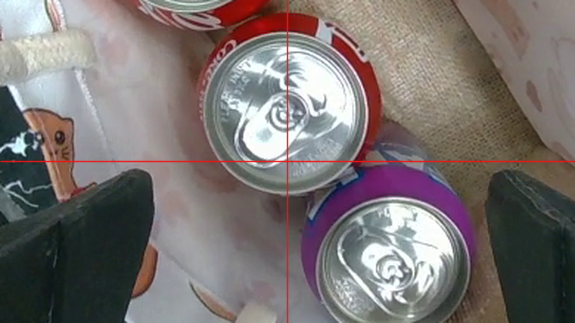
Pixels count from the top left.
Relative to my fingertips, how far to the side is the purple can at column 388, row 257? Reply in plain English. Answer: To be in line with the purple can at column 388, row 257, the fingertips should slide 21 mm to the right.
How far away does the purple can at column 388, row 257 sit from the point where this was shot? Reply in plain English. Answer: The purple can at column 388, row 257 lies at roughly 198 mm from the camera.
